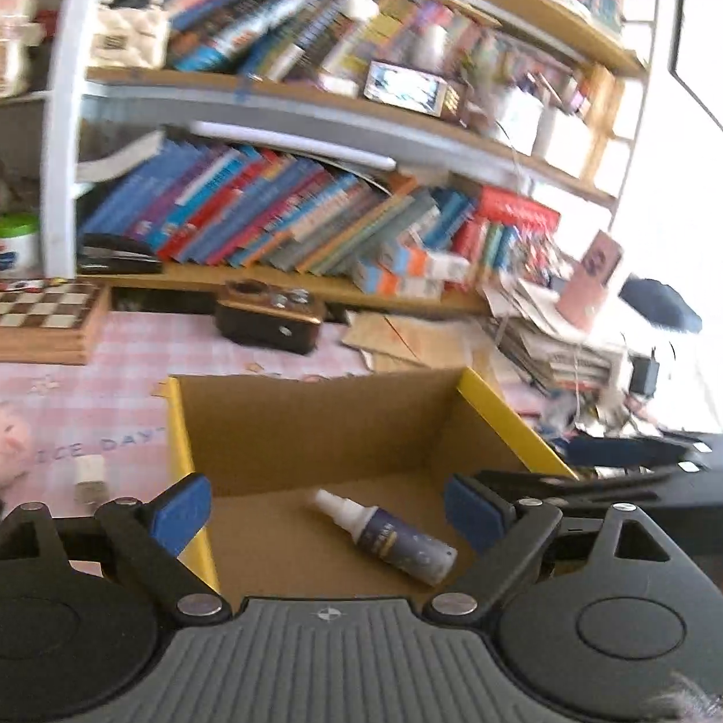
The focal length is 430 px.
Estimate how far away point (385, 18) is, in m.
0.469
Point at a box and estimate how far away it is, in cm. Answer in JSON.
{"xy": [385, 439], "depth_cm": 35.0}
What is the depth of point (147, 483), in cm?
31.7
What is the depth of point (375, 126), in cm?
60.6
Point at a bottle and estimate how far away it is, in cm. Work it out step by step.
Location: (375, 531)
Opposite edges: (371, 553), (392, 514)
Size in pixels = sqrt((392 - 371)**2 + (553 - 514)**2) = 44 px
Physical size ~ 3.1 cm
Depth = focal length * physical size / size in pixels = 430 * 3.1 / 44 = 30.3 cm
